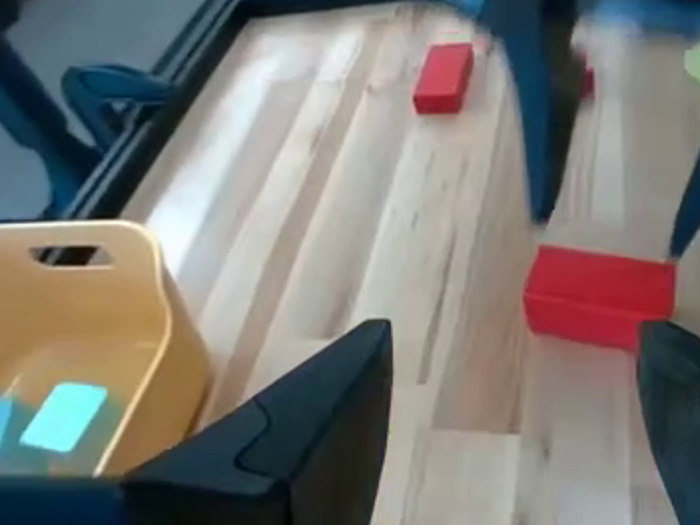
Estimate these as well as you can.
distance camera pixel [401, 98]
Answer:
Approx. 44.2 cm
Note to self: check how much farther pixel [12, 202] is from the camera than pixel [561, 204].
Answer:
Approx. 189.4 cm
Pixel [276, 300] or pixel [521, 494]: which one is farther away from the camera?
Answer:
Pixel [276, 300]
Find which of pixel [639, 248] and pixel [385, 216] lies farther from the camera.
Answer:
Pixel [385, 216]
